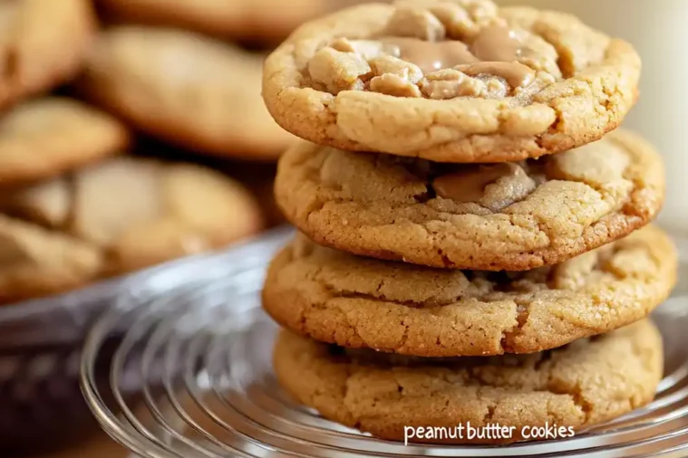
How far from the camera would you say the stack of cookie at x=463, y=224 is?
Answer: 30.7 centimeters
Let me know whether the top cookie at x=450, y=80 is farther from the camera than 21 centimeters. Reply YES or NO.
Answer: YES
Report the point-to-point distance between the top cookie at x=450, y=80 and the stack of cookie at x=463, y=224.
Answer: 2.9 centimeters
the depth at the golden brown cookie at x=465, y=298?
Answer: 31.5 centimeters
